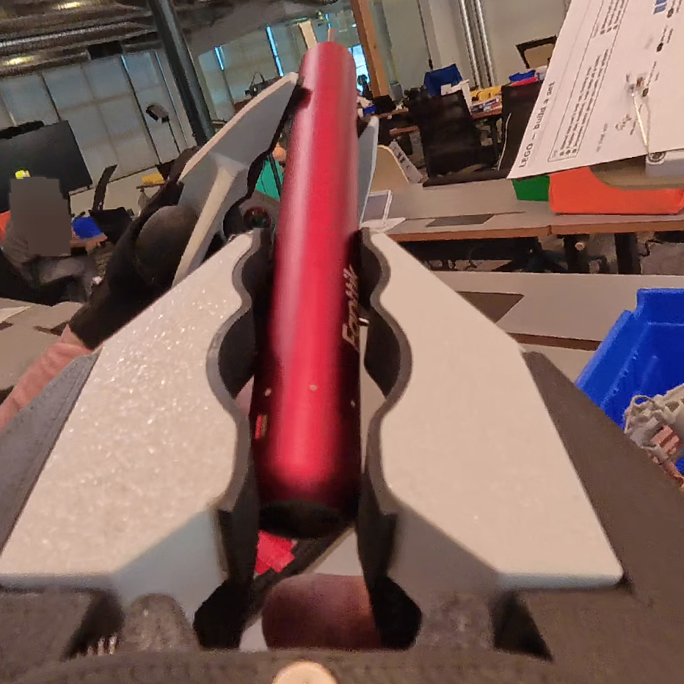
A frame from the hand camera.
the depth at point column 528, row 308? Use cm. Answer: Estimated at 68.9 cm.
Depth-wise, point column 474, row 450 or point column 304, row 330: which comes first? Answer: Point column 474, row 450, by the look of it.
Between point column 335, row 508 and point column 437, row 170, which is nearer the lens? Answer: point column 335, row 508
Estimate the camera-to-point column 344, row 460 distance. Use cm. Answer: The camera is 10.2 cm from point column 344, row 460.
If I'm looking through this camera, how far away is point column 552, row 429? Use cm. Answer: Somewhere near 8.4 cm.
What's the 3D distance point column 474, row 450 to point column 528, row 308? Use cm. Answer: Around 64.2 cm, point to point.
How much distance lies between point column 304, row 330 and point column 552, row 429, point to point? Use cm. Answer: Best guess: 4.9 cm.
